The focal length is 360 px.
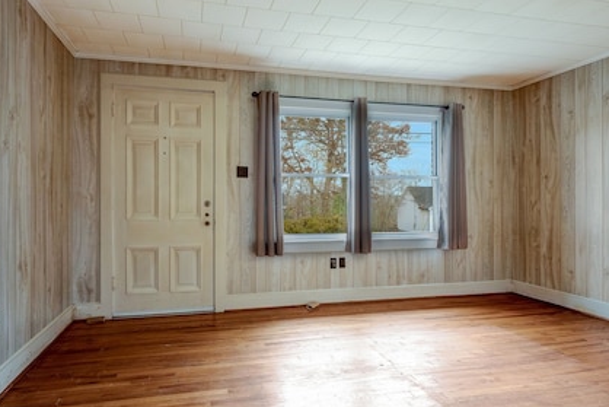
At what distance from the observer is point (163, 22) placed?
2615mm

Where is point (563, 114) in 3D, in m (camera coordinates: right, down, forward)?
(2.63, -0.92, 3.88)

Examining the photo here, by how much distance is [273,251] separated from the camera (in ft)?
11.7

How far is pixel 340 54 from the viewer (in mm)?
3327

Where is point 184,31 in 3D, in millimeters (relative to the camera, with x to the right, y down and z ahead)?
(-947, -1346, 2769)

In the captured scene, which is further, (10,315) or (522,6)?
(522,6)

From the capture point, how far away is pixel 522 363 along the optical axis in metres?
2.57

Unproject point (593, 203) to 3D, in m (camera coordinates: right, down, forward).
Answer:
(2.73, -0.01, 3.64)

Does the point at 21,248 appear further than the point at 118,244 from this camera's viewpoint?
No

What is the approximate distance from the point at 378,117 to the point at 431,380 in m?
2.66

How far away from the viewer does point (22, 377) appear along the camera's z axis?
218 cm

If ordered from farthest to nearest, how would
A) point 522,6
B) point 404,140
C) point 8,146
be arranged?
point 404,140 → point 522,6 → point 8,146

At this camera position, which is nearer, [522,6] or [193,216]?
[522,6]

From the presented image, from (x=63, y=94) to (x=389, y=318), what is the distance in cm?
350

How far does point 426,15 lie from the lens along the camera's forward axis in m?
2.63

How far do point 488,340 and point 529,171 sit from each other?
7.21 feet

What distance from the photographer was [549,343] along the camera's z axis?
2932 mm

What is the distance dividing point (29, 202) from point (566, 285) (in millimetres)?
4827

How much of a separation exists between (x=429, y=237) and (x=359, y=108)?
5.34 feet

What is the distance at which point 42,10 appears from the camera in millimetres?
2413

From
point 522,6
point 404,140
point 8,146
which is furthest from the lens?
point 404,140

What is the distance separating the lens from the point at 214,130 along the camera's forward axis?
11.4ft

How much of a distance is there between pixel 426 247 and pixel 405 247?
0.83 ft
